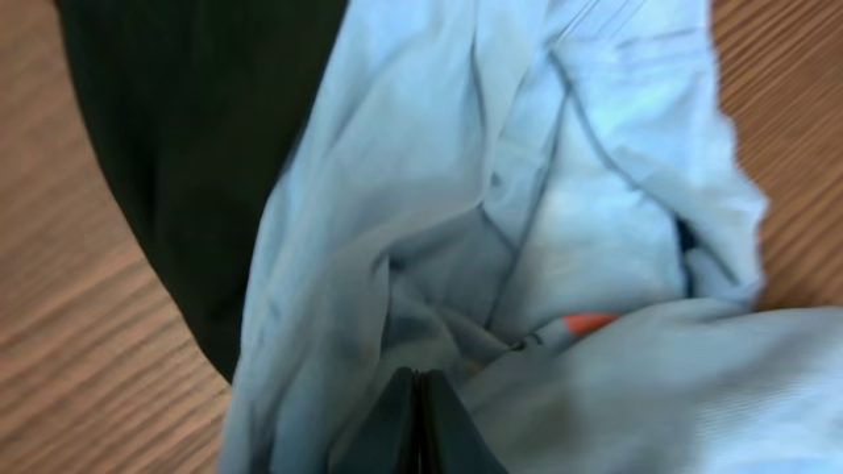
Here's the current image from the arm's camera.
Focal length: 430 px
Operator: To set a cup down as far from the light blue garment near (593, 224) as possible, which side of the image should it go on, right or left?
1) left
2) right
Robot: 1
Operator: Seen through the back of a slide of this image, which side holds the light blue garment near (593, 224), right or left?
1) right
2) left
Robot: 2
Operator: Moving the black garment near (171, 158) away from the photo's centre by pulling: which side is the puller on, left or right?
1) left
2) right
Robot: 1
